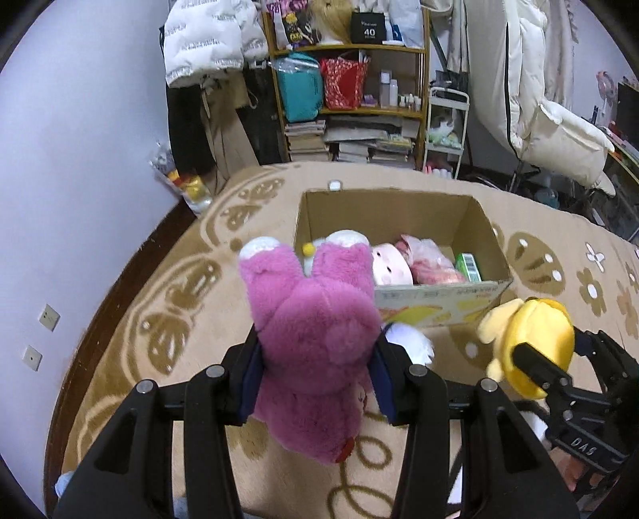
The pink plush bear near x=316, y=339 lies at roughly 8.8 cm from the camera.
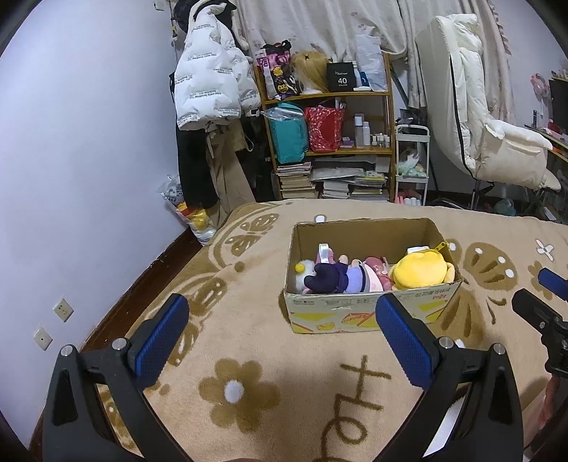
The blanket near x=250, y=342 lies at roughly 31.9 cm from the camera.
